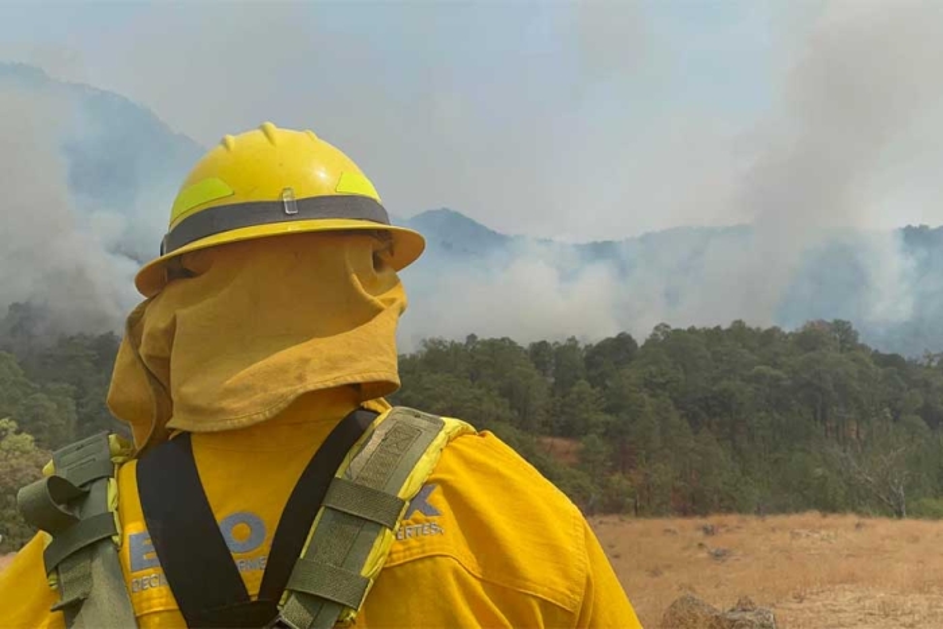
**Question:** Estimate the actual length of the helmet brim at x=399, y=251. In meters, please. Answer in a sentence.
**Answer:** Based on the photo, the length of the helmet brim at x=399, y=251 is estimated at 0.295 m.

**Question:** Of the helmet brim at x=399, y=251 and the gray strap at x=271, y=216, which one is farther from the camera? Answer in a sentence.
**Answer:** In terms of distance to the camera, between the gray strap at x=271, y=216 and the helmet brim at x=399, y=251 the larger belongs to the helmet brim.

